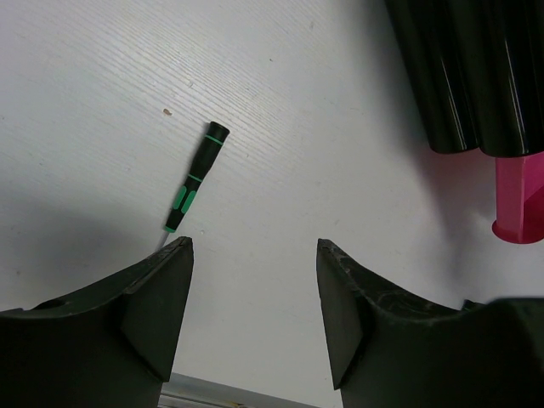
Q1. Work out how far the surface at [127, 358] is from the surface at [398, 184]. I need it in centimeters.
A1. 35.5 centimeters

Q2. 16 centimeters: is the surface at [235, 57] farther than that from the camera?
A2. yes

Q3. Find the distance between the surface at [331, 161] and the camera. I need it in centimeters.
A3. 33.7 centimeters

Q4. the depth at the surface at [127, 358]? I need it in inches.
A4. 3.2 inches

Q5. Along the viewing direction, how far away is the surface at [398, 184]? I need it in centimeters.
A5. 37.8 centimeters

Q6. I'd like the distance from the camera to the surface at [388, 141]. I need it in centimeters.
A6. 36.1 centimeters

